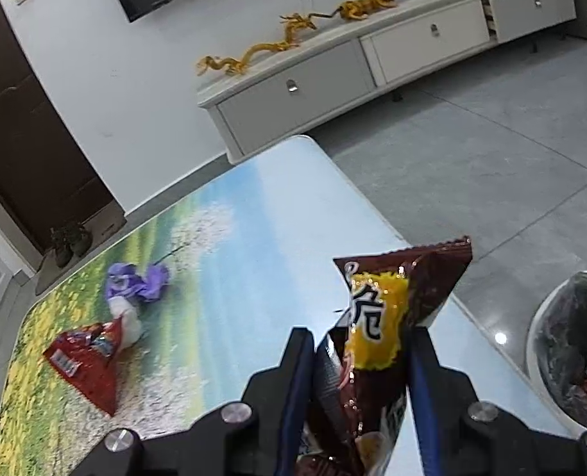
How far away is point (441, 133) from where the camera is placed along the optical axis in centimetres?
127.1

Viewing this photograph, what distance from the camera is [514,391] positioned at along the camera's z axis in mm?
180

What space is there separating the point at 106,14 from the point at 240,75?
65.4 centimetres

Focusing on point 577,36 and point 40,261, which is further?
point 40,261

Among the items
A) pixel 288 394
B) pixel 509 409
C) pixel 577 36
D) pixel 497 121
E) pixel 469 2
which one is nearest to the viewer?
pixel 288 394

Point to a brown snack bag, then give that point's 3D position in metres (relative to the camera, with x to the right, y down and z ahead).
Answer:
[365,380], at (0.018, 0.036, 0.095)

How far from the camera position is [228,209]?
479mm

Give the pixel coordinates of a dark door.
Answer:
[0,104]

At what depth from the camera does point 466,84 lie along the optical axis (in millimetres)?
1494

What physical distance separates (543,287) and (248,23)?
1429 millimetres

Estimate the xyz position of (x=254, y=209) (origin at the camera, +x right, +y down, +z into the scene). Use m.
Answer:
(-0.045, -0.032, 0.451)

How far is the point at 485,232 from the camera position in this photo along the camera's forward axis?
0.862m

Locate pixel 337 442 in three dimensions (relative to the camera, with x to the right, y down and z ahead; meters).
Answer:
(0.010, 0.055, 0.095)

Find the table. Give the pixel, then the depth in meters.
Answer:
(237,264), 0.387 meters

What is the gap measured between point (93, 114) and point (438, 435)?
178.3 cm

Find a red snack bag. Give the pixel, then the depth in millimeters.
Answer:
[86, 364], 296 millimeters

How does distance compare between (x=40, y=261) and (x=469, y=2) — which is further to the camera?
(x=40, y=261)

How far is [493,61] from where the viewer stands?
157.0 cm

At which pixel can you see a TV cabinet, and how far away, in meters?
(398, 59), 1.404 meters

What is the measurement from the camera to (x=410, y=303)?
0.105 m

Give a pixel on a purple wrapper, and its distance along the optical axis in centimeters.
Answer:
(138, 280), 39.9 centimeters

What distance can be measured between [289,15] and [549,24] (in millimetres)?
1207

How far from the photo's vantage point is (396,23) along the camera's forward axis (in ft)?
4.333
